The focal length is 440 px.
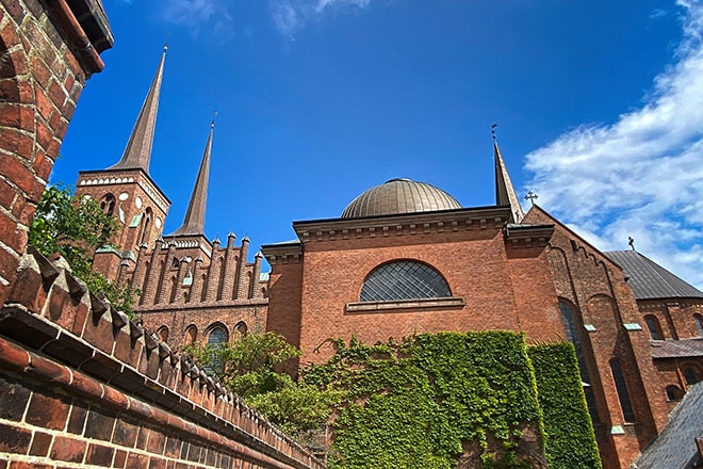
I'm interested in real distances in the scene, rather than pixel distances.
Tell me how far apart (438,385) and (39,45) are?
538 inches

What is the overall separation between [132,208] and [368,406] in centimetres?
3256

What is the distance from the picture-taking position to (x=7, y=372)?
71.7 inches

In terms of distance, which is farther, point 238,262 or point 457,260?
point 238,262

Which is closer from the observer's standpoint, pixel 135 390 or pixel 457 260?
pixel 135 390

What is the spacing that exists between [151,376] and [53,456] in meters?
0.87

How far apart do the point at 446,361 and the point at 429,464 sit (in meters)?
3.02

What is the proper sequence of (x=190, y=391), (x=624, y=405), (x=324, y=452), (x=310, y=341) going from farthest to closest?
(x=624, y=405) > (x=310, y=341) > (x=324, y=452) > (x=190, y=391)

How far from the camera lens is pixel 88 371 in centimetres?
231

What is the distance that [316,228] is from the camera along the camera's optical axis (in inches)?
677

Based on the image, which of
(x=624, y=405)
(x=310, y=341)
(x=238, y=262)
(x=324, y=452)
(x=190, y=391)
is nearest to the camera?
(x=190, y=391)

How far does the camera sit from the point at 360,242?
1692 cm

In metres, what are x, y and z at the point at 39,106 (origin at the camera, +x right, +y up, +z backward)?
(-1.53, 0.63, -2.17)

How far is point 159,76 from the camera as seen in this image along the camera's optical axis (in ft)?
158

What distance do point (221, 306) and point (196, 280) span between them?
2.97 meters

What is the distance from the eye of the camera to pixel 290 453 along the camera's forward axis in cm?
762

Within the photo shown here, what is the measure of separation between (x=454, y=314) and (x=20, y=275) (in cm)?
1440

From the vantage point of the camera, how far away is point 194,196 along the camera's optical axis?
1777 inches

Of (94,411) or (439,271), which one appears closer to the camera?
(94,411)

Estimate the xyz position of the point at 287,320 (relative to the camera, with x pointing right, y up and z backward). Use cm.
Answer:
(-252, -336, -1730)

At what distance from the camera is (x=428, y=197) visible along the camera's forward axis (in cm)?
1917

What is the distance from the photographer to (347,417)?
45.9 ft

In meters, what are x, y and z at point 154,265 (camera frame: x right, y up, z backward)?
(-14.30, -2.29, -32.16)
